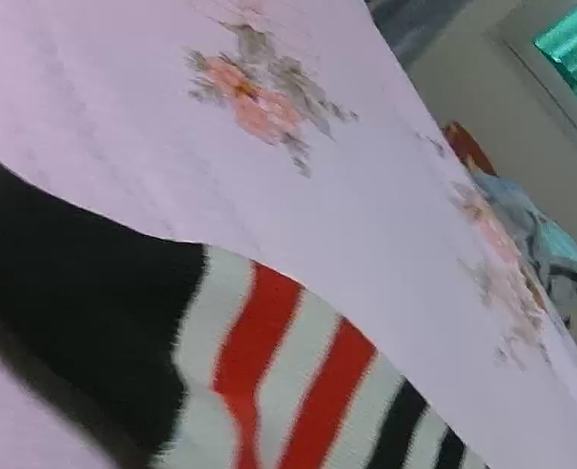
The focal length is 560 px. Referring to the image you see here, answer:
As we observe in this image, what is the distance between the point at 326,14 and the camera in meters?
0.46

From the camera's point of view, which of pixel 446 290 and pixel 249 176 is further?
pixel 446 290

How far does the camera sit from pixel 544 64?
1709 millimetres

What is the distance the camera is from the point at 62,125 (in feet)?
0.56

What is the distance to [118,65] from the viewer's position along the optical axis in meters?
0.21

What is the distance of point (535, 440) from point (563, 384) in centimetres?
11.7

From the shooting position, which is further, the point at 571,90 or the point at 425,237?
the point at 571,90

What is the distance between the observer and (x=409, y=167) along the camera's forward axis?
0.39m

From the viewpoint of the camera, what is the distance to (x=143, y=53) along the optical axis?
0.23 meters

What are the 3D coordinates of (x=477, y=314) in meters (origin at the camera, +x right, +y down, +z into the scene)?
(0.116, 0.046, 0.331)

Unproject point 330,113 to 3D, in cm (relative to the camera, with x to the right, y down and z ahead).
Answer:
(2.5, -7.5, 34.2)

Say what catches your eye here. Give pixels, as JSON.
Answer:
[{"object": "black cuff", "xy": [38, 260]}]

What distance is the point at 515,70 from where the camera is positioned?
1751 millimetres

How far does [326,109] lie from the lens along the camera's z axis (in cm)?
34.3

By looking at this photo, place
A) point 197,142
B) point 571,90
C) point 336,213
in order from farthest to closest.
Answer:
point 571,90, point 336,213, point 197,142

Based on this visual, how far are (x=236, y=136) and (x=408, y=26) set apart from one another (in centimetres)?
169.4

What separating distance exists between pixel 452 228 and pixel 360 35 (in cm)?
21.4

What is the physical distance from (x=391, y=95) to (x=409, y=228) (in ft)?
0.57
